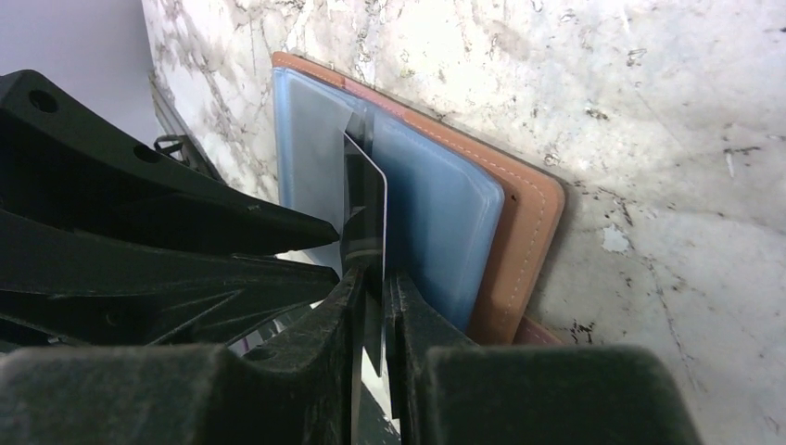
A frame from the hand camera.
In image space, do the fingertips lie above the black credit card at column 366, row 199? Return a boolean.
false
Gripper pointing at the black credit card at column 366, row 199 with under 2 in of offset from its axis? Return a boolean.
true
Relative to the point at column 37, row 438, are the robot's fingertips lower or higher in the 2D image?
higher
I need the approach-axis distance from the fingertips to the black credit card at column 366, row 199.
0.6 in
